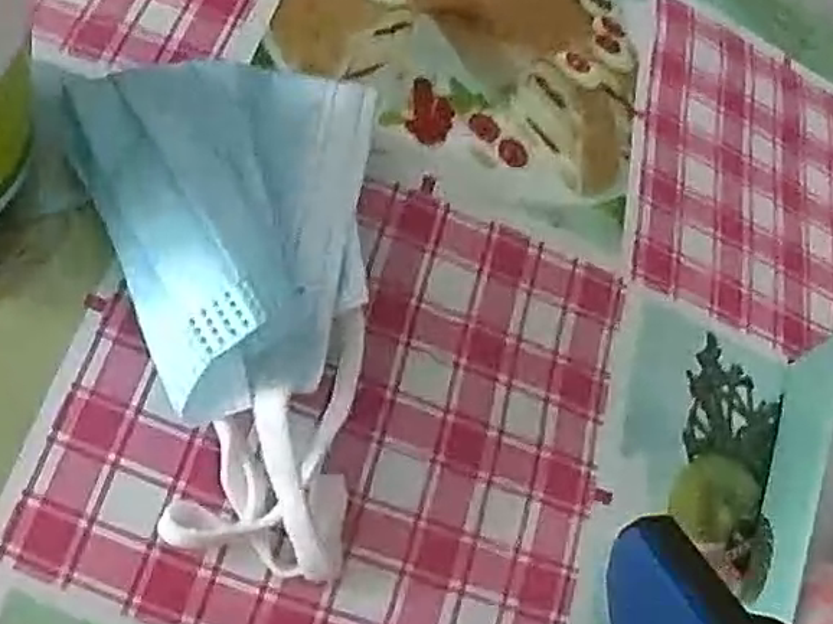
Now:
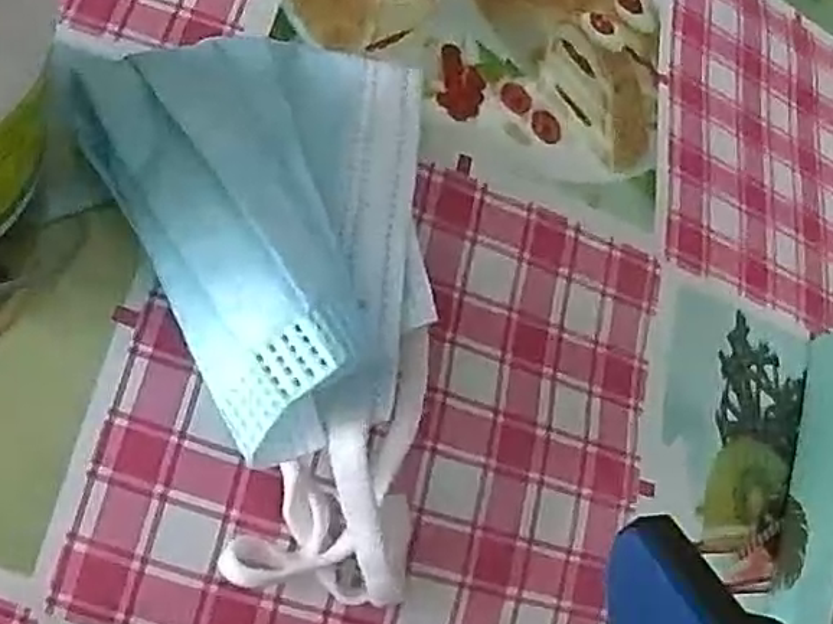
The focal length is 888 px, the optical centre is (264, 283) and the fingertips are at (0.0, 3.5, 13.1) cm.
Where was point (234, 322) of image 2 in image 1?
[175, 293]
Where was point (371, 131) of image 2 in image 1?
[325, 141]
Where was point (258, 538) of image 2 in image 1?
[199, 507]
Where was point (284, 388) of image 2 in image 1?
[210, 346]
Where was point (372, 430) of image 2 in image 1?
[296, 397]
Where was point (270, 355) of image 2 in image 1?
[201, 318]
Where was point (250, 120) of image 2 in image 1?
[209, 125]
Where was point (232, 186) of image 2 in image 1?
[182, 176]
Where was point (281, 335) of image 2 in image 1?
[213, 301]
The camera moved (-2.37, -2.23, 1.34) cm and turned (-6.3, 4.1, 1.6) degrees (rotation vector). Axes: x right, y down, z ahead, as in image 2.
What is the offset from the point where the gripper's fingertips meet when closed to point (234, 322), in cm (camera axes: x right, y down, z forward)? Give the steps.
Same point in image 1: (175, 293)
Lens distortion: small
Corrected for the turn = (175, 293) rotated by (6.3, -4.1, -1.6) degrees = (109, 198)
Shift in x = 109 - 234 = -125 px
Pixels from centre = 109 - 264 = -155 px
Depth = (focal length × move right - pixels from centre × move ahead) / shift = (888 × (-2.37) - (-155) × 1.34) / (-125) = (-2104.56 - (-207.7)) / (-125) = -1896.86 / (-125) = 15.2 cm
Right of the camera = (x - centre x) × depth / focal length = (234 - 264) × 15.2 / 888 = -0.5 cm
Down from the camera = (y - centre y) × depth / focal length = (322 - 283) × 15.2 / 888 = 0.7 cm
From the fingertips = (right, down, depth) - fingertips = (-0.5, 0.7, 15.2) - (0.0, 3.5, 13.1) = (-0.5, -2.8, 2.1) cm
Between the fingers? no
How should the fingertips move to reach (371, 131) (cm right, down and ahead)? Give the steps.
Same point in image 1: (325, 141)
Lens distortion: small
Corrected for the turn = (325, 141) rotated by (6.3, -4.1, -1.6) degrees = (257, 38)
Shift in x = 257 - 371 = -114 px
Pixels from centre = 257 - 264 = -7 px
Depth = (focal length × move right - pixels from centre × move ahead) / shift = (888 × (-2.37) - (-7) × 1.34) / (-114) = (-2104.56 - (-9.38)) / (-114) = -2095.18 / (-114) = 18.4 cm
Right of the camera = (x - centre x) × depth / focal length = (371 - 264) × 18.4 / 888 = 2.2 cm
Down from the camera = (y - centre y) × depth / focal length = (131 - 283) × 18.4 / 888 = -3.1 cm
From the fingertips = (right, down, depth) - fingertips = (2.2, -3.1, 18.4) - (0.0, 3.5, 13.1) = (2.2, -6.6, 5.3) cm
Between the fingers? no
